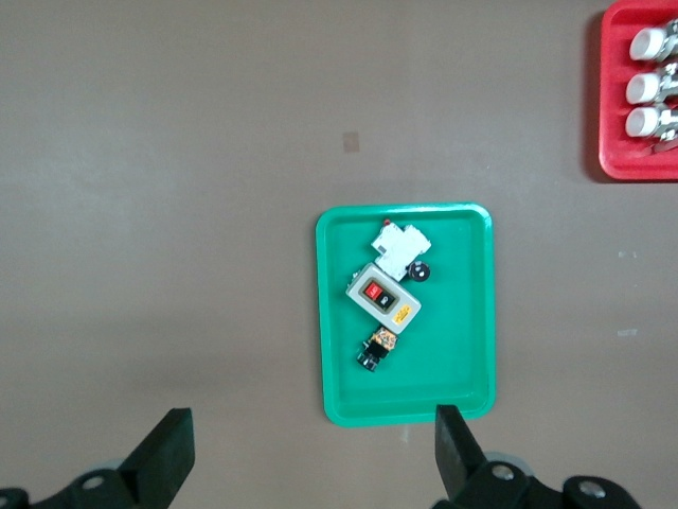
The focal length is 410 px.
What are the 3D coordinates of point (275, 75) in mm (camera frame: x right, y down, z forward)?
(-99, -272, 608)

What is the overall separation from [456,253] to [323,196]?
0.22 metres

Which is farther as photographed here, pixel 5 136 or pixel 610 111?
pixel 610 111

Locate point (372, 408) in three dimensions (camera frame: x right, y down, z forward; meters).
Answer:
(0.047, 0.232, 0.637)

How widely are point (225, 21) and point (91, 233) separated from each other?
37.2 cm

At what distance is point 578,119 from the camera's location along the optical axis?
0.64 metres

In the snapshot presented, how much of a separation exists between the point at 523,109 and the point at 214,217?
502 mm

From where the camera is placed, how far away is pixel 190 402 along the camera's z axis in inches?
24.93

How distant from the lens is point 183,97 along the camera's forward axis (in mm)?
603

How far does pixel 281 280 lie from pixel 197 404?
0.23m

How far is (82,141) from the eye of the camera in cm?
60.1

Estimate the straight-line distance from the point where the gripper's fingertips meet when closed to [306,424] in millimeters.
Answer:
521

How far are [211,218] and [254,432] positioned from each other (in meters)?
0.34

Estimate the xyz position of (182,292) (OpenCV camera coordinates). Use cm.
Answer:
(-24.2, 5.0, 62.2)

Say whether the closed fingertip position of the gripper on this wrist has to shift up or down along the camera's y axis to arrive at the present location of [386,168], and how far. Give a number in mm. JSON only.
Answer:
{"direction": "up", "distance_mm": 201}

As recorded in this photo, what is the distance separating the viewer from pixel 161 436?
0.420ft

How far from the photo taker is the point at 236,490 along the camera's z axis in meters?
0.65

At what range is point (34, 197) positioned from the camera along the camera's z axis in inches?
23.72

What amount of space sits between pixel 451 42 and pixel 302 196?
32.5cm

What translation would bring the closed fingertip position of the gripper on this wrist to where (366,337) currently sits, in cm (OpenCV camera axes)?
(4.7, 6.0, 47.3)

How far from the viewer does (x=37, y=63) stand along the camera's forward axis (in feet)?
1.94

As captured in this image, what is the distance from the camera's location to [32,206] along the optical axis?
60.3cm

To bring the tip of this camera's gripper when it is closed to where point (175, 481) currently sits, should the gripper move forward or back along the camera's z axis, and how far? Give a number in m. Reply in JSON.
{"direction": "back", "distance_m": 0.030}
